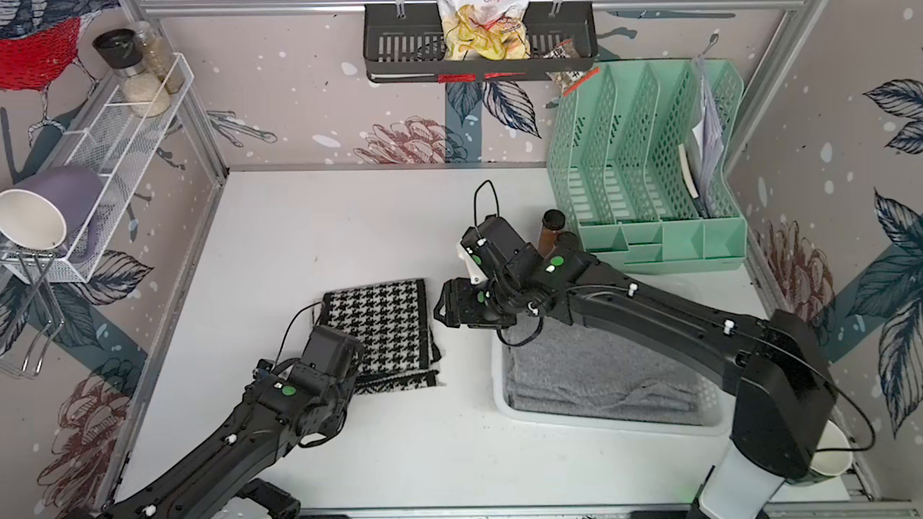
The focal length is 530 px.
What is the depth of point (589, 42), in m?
0.939
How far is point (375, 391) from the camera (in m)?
0.878
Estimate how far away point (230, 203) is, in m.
1.214
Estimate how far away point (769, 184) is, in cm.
111.4
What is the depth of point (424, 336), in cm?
90.7
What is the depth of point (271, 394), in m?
0.610
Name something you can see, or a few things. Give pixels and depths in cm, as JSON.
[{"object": "Chuba cassava chips bag", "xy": [483, 9], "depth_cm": 86.6}, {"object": "black lid spice jar", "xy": [146, 95], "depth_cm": 84.5}, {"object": "purple cup", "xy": [43, 211], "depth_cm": 61.9}, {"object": "papers in organizer", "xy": [701, 156], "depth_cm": 94.0}, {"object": "glass jar on shelf", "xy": [156, 52], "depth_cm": 86.2}, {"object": "green desk file organizer", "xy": [636, 150], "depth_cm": 112.7}]
